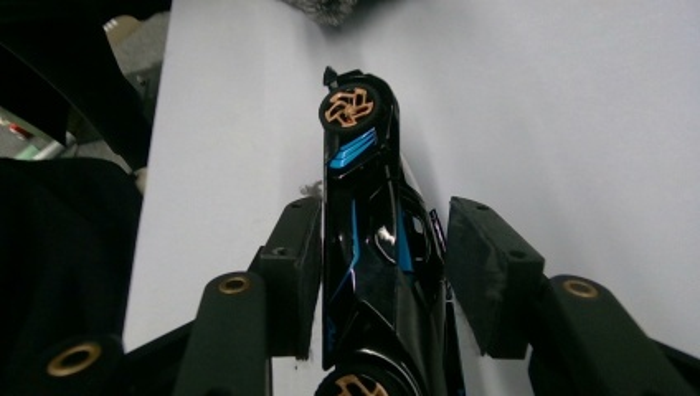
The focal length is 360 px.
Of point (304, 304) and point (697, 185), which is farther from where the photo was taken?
point (697, 185)

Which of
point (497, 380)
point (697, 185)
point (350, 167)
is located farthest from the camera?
point (697, 185)

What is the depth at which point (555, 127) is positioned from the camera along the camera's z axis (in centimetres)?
17.9

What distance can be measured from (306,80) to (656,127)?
0.186 m

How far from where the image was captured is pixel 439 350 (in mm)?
84

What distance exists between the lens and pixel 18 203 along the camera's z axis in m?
0.264

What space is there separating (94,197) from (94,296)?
3.79 inches

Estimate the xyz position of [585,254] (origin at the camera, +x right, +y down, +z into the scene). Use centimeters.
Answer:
(9.7, 2.4, 14.7)

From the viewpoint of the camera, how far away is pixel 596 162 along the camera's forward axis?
0.545 ft

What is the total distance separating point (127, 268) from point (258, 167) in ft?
0.490

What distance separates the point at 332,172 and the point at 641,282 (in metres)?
0.131

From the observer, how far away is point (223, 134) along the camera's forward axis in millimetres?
215

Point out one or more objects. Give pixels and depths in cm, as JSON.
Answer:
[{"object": "toy car", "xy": [372, 248], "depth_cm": 9.0}]

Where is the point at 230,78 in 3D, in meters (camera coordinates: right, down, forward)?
(-0.079, -0.080, 0.238)

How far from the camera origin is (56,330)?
0.753ft

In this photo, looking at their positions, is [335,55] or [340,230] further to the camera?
[335,55]

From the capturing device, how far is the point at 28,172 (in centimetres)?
29.7

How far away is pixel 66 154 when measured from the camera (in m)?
1.195
